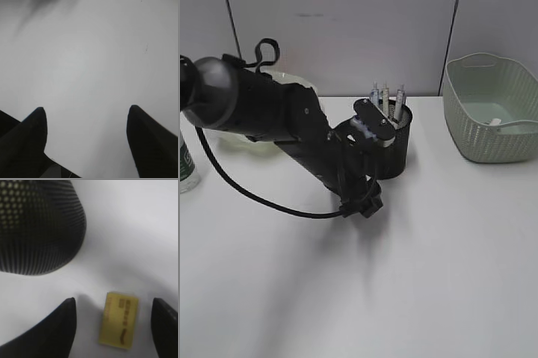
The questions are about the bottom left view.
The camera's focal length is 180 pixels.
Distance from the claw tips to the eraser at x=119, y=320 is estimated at 7 millimetres.
